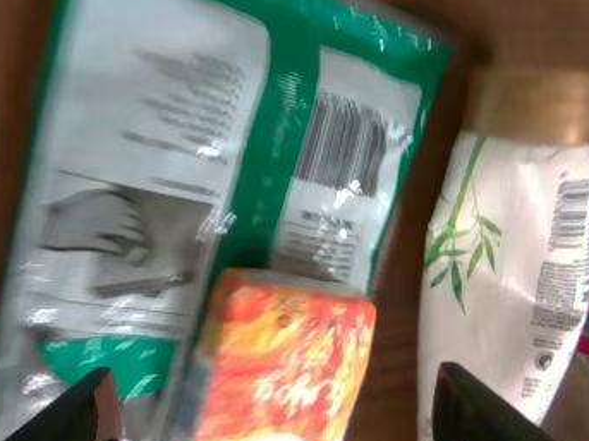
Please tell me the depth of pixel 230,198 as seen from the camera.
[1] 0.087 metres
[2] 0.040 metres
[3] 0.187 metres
3
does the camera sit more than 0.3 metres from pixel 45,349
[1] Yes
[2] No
2
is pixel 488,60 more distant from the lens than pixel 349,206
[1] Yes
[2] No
1
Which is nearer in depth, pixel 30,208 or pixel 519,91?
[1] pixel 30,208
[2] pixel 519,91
1
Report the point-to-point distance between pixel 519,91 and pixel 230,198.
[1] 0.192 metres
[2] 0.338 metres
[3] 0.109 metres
3
